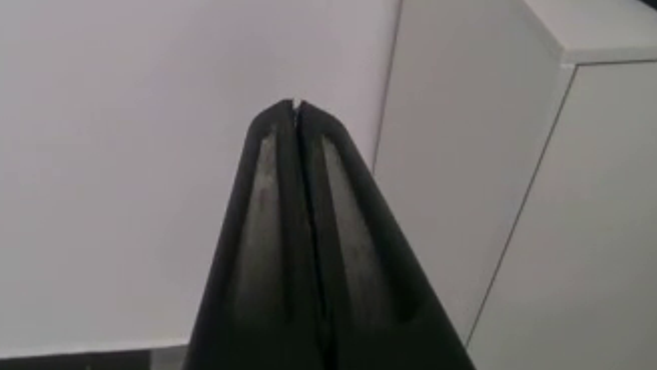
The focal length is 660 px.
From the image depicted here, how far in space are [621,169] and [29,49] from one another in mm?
534

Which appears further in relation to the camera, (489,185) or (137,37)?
(137,37)

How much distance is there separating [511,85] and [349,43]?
268mm

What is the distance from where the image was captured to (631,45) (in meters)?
0.389

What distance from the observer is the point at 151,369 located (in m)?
1.062

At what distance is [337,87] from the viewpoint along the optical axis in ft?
2.403

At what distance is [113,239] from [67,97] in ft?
0.778

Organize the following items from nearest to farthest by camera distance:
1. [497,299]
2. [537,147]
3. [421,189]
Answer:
[537,147]
[497,299]
[421,189]

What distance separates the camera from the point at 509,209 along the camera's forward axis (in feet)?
1.586

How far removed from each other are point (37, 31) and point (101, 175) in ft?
0.668

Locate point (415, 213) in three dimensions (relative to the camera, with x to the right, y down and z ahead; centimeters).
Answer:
(8.5, 2.8, 68.3)

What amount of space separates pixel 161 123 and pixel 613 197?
462mm

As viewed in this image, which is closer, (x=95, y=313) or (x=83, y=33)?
(x=83, y=33)

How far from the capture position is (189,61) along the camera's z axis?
26.55 inches

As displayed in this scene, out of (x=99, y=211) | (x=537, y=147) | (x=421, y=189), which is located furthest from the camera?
(x=99, y=211)

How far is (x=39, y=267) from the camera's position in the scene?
858mm

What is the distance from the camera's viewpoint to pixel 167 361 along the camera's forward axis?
1053 millimetres

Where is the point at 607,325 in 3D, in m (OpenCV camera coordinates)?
(0.236, 0.119, 0.606)

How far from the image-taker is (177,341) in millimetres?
1034

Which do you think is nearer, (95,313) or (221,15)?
(221,15)

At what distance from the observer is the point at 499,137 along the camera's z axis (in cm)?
48.8

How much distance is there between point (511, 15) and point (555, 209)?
0.134 metres

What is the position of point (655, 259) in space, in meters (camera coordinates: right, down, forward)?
(0.246, 0.056, 0.541)
